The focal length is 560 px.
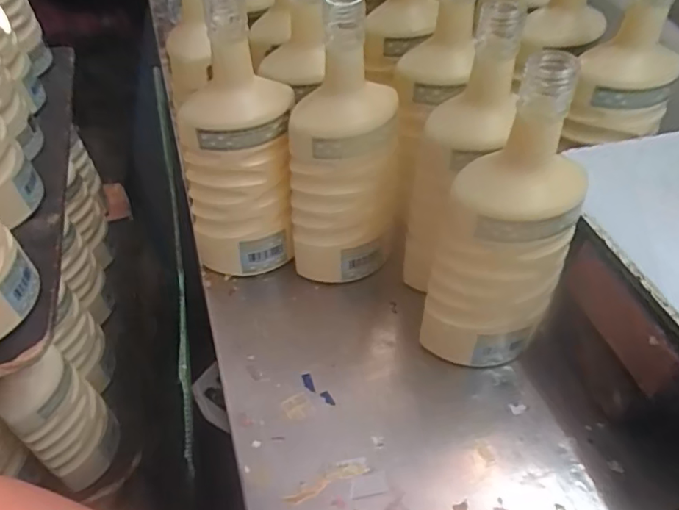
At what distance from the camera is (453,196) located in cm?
39.4

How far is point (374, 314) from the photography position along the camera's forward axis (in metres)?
0.526

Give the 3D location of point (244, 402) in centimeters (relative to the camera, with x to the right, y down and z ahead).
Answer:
(-7.8, 12.1, 45.9)

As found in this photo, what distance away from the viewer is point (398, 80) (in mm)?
522

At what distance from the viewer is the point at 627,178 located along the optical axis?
46.4 cm

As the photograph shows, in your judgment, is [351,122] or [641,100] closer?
[351,122]

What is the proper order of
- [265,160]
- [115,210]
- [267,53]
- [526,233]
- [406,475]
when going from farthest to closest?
[115,210], [267,53], [265,160], [406,475], [526,233]

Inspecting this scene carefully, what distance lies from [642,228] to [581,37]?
0.774 ft

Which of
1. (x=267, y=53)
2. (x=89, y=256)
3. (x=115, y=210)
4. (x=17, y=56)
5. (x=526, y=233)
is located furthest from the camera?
(x=115, y=210)

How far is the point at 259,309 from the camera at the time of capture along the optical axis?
53.1 cm

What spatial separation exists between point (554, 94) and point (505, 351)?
222 millimetres

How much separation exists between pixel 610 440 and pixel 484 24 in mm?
323

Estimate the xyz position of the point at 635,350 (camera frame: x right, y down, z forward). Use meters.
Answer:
(0.203, 0.065, 0.392)

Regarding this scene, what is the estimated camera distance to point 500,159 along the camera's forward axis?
382 mm

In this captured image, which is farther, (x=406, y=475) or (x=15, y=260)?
(x=15, y=260)

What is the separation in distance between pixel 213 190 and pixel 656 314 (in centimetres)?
34.6

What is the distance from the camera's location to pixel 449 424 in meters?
0.447

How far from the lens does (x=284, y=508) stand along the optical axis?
400mm

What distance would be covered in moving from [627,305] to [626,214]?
7.6 cm

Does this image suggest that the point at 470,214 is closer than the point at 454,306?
Yes

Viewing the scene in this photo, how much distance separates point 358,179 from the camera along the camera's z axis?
471 mm

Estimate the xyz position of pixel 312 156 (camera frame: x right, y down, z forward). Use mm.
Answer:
(-22, -79, 453)

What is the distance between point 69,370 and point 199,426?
0.220m
